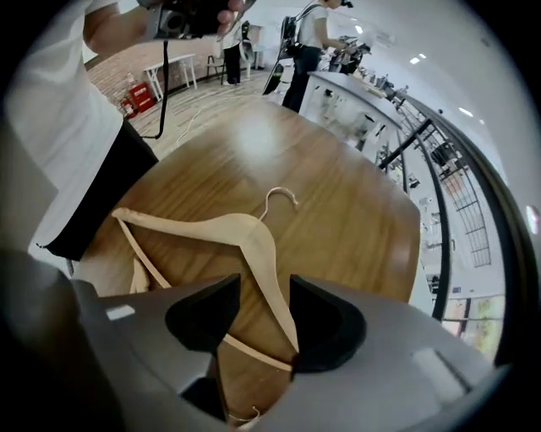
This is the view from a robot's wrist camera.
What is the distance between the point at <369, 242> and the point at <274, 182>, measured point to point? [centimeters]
20.6 centimeters
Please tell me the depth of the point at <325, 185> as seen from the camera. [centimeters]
22.5 centimeters
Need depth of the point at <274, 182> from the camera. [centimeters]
21.1 centimeters
